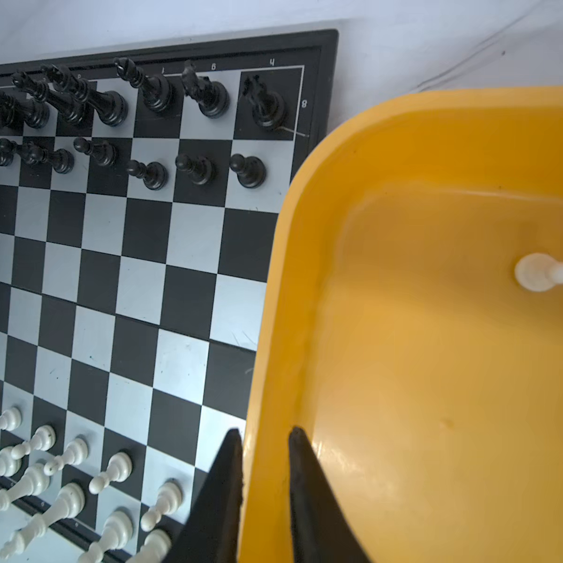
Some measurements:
Q1. Is nudging the white pawn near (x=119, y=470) to the right in the camera frame the way to close the gap between it and the gripper?
A. yes
B. no
A1. A. yes

Q2. Mirror this picture across its vertical midline: is the white pawn now left or right of centre?
A. left
B. right
A2. B. right

Q3. If this photo were printed and then turned round through a full circle, which side would the yellow bin near (x=513, y=419) be on, left or right?
A. left
B. right
A3. B. right

